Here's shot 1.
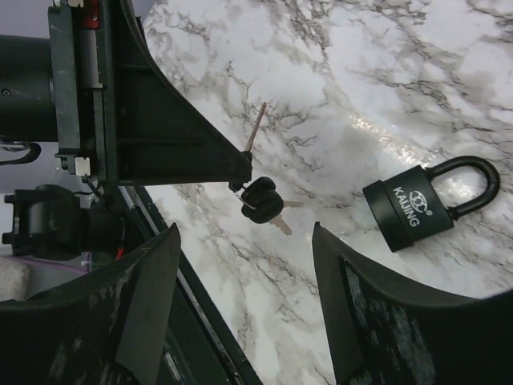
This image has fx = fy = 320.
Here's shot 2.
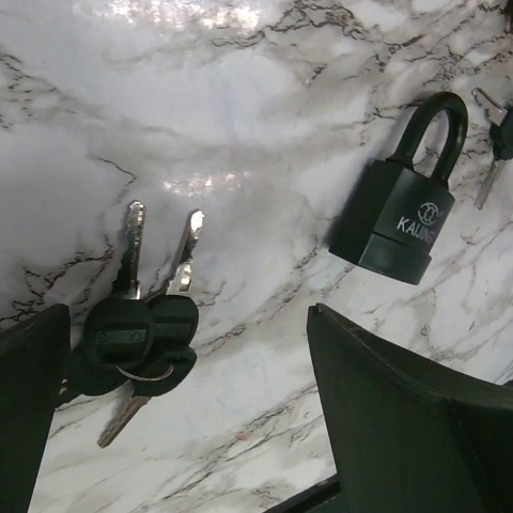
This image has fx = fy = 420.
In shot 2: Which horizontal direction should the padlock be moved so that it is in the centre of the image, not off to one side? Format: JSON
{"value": "left"}
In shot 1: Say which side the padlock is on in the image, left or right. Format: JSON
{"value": "right"}
